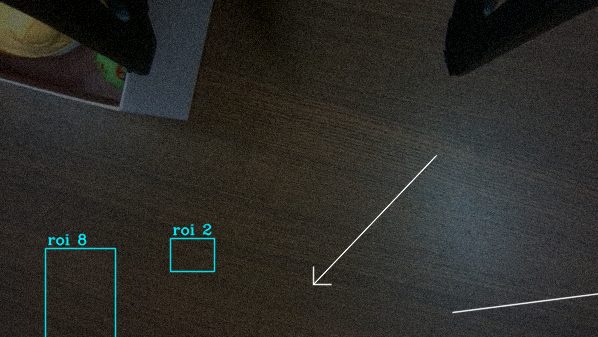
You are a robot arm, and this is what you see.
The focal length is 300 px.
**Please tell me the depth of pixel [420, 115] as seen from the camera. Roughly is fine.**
around 26 cm

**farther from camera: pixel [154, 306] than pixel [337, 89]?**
yes

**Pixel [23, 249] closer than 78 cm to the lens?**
yes

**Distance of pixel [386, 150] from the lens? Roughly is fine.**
around 27 cm

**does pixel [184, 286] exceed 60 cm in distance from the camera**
no

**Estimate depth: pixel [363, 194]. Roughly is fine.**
around 27 cm

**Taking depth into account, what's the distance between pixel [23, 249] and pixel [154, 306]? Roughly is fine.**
around 15 cm

